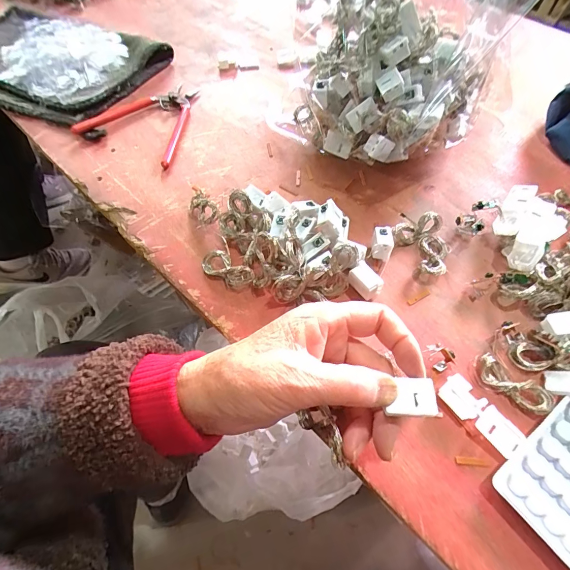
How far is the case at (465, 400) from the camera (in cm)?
24.1
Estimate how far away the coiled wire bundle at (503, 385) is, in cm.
24.6
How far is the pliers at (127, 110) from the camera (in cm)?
41.4
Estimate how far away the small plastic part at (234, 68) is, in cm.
49.5
